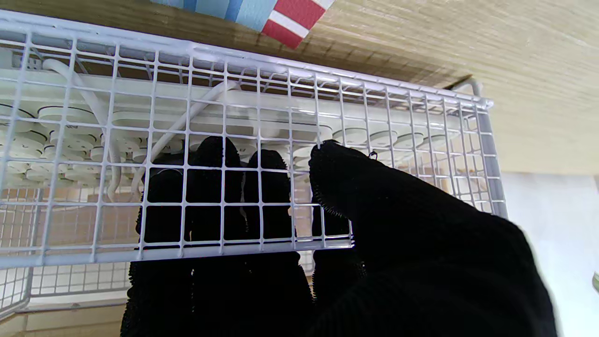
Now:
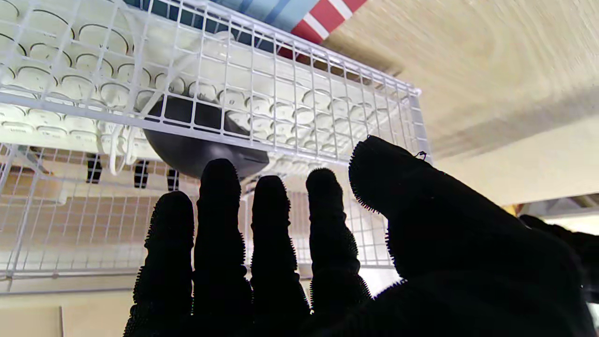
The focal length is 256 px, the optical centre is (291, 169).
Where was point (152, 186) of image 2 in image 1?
hidden
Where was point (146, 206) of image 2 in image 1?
hidden
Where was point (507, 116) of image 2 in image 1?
out of view
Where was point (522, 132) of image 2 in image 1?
out of view
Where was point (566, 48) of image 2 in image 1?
out of view
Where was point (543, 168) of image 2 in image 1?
out of view
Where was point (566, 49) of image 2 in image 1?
out of view
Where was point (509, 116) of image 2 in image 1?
out of view
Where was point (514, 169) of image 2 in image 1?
out of view
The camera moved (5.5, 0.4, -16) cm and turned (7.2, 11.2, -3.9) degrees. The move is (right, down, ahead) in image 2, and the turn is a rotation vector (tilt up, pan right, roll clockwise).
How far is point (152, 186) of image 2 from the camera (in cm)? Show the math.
Same point in image 1: hidden, so can't triangulate
Estimated depth ≈ 47.8 cm
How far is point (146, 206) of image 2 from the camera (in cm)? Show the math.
Same point in image 1: hidden, so can't triangulate
Estimated depth ≈ 47.4 cm
